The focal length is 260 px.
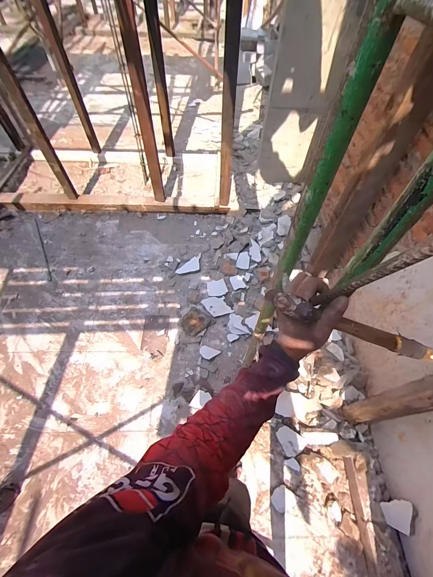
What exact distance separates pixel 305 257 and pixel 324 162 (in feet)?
4.684

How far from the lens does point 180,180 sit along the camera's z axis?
7.292 feet

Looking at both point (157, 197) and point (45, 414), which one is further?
point (157, 197)

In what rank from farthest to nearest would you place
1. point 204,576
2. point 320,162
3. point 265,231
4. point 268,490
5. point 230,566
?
1. point 265,231
2. point 268,490
3. point 320,162
4. point 230,566
5. point 204,576

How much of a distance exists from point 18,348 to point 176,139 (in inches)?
86.52

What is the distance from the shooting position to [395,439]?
3.437 feet

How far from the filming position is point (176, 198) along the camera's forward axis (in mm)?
2007

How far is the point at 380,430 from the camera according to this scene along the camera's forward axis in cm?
116.5

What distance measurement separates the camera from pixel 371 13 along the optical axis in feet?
0.843

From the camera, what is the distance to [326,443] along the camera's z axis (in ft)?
3.970

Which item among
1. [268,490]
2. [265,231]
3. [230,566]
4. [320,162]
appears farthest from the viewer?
[265,231]

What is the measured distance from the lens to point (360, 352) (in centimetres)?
129.8

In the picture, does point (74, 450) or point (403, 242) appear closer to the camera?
point (403, 242)

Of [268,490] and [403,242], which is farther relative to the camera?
[268,490]

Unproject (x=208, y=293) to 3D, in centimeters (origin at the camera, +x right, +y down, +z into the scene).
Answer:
(-5.3, 3.1, 163.4)

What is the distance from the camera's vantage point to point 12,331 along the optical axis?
140.4 cm

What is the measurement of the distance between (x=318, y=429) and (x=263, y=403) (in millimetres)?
1025

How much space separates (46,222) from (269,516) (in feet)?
7.285

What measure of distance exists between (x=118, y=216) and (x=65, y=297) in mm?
751

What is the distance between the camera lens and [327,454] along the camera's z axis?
1.203 m

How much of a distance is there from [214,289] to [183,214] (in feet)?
2.381

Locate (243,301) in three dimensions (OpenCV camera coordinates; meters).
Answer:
(0.167, 0.078, 1.613)

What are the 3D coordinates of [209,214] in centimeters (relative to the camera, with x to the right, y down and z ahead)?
(-5.1, -55.9, 199.1)
